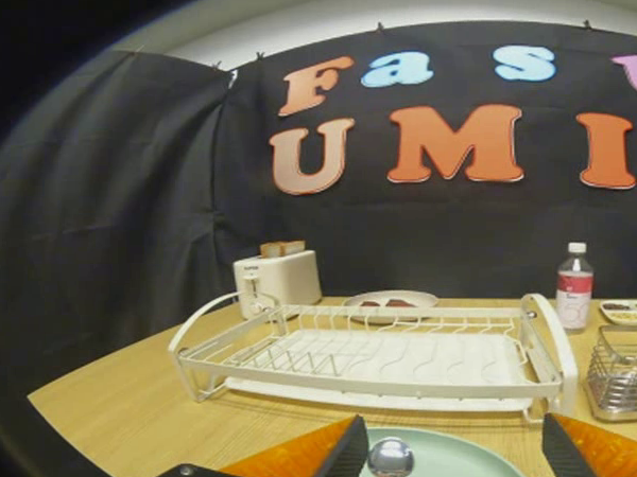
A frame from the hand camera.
Input: What is the depth value of the point at (412,54)?
Output: ~872 millimetres
Input: Please tell me the depth of the point at (338,88) as seen from the camera.
Output: ~974 millimetres
Input: Depth of the white dish rack at (377,357) from the viewer?
Output: ~444 millimetres
Input: the depth at the point at (202,246)?
Output: ~1151 millimetres
Input: Which one is deeper in the image, the point at (591,393) or the point at (218,253)?
Output: the point at (218,253)
Input: Work out how far the point at (506,82) is from the camera's viewpoint.
Output: ~747 millimetres
